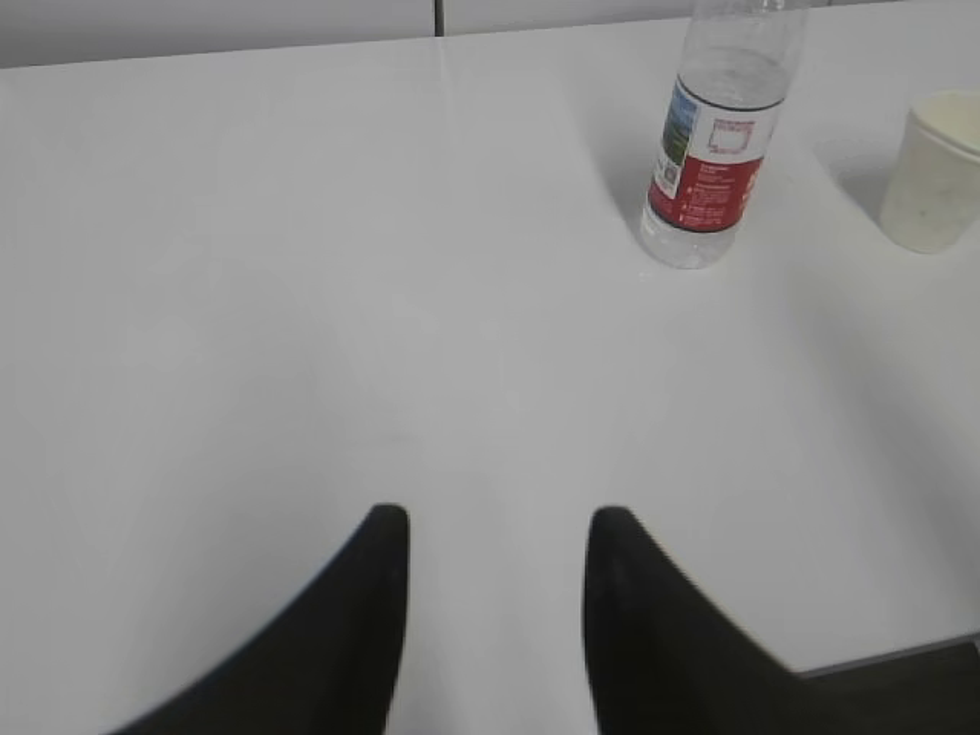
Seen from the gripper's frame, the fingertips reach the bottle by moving 117 millimetres right, 24 millimetres up and 327 millimetres forward.
